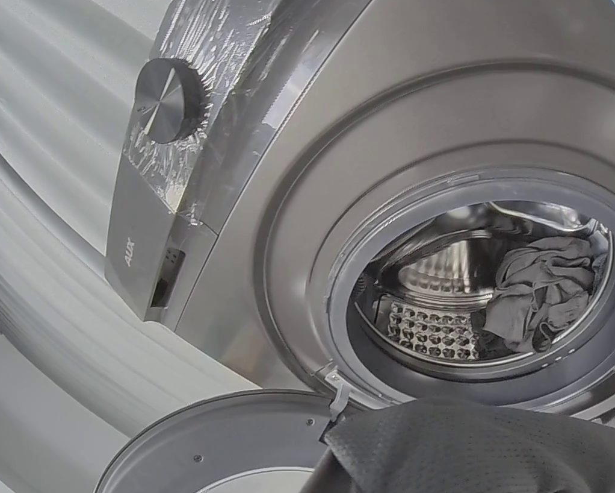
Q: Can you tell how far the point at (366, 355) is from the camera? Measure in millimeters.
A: 345
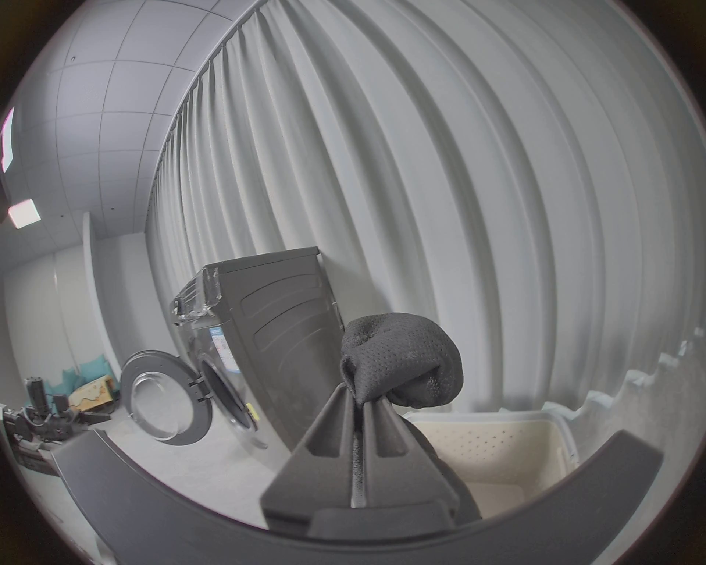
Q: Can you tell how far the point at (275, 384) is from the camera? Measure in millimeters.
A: 421
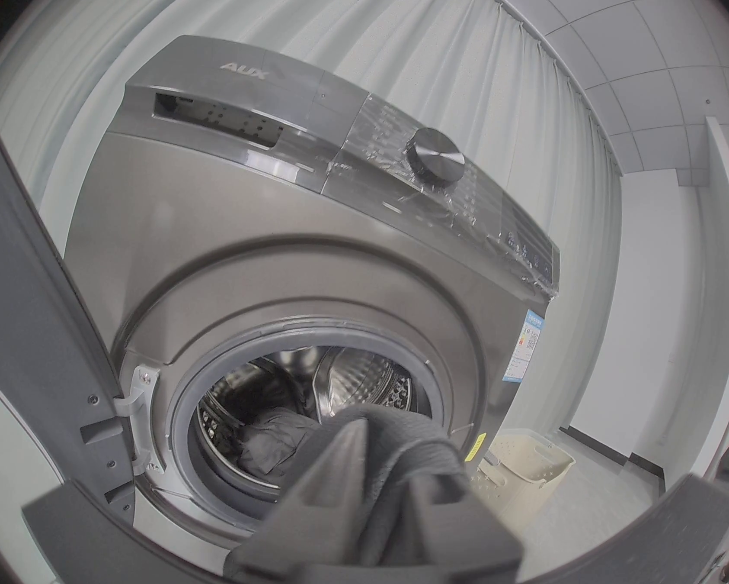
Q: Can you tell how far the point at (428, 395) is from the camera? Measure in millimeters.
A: 240
